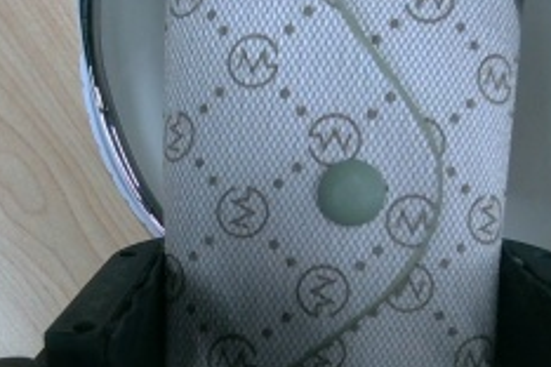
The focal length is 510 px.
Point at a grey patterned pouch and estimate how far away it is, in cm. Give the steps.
Pixel: (333, 194)
Endpoints: (168, 203), (502, 203)
Size in pixels = 502 - 168 = 334 px
Actual size ≈ 5.5 cm
Distance = focal length · actual size / size in pixels = 510 · 5.5 / 334 = 8.4 cm
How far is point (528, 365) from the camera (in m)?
0.081
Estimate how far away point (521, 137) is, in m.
0.137
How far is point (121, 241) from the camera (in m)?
0.190
